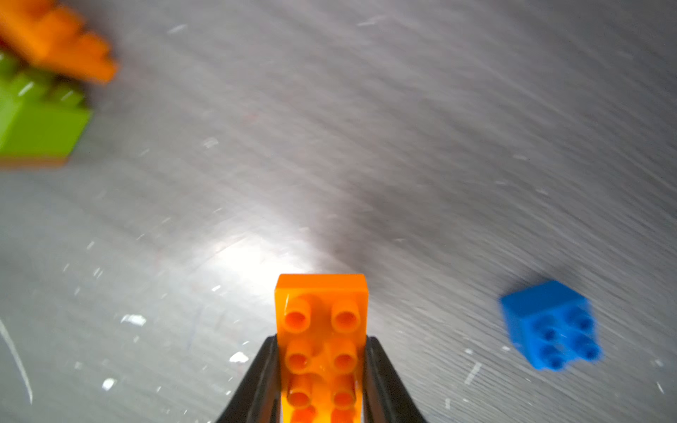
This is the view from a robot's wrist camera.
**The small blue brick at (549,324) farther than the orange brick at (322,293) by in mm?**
41 millimetres

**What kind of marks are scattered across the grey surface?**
White specks and scuffs

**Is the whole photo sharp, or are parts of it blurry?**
Much of the photo looks soft or blurry, especially towards the upper left corner.

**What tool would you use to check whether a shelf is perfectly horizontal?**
A spirit level

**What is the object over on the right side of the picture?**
A blue toy building brick

